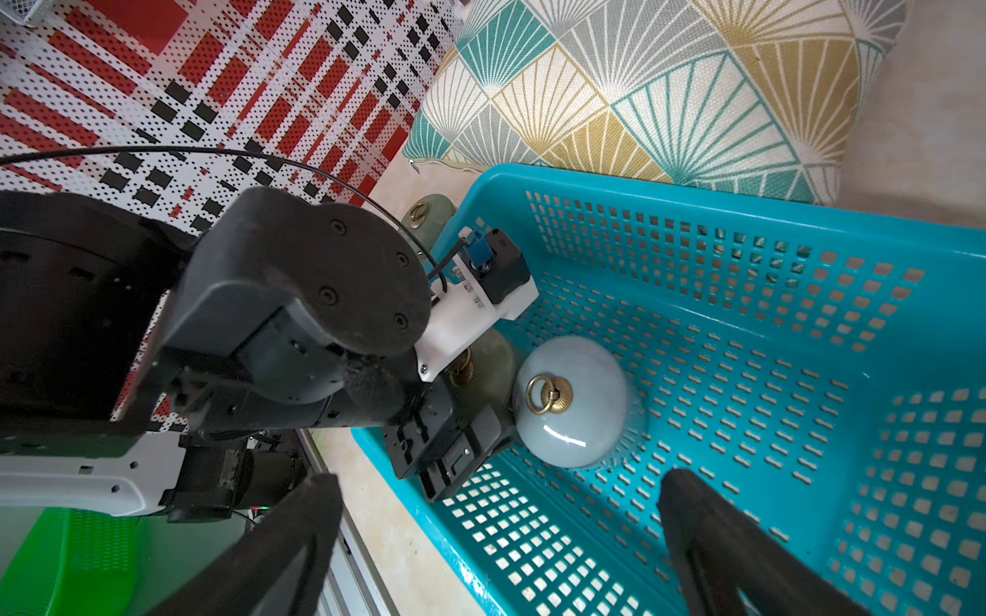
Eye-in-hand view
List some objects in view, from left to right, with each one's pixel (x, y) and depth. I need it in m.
red checkered cloth: [337, 87]; 0.611 m
light blue ceramic jar: [574, 405]; 0.217 m
geometric patterned cushion: [764, 98]; 0.201 m
teal plastic basket: [821, 370]; 0.237 m

